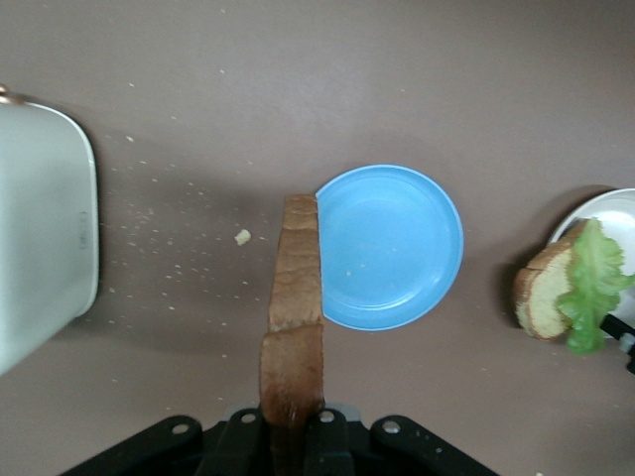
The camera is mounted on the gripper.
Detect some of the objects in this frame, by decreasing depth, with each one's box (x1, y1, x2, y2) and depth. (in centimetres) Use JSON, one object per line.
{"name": "blue plate", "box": [317, 165, 463, 330], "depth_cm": 45.4}
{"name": "bread crumb", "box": [234, 229, 251, 246], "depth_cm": 44.4}
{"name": "green lettuce leaf", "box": [557, 218, 635, 354], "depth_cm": 44.4}
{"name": "white plate", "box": [0, 103, 99, 374], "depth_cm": 33.0}

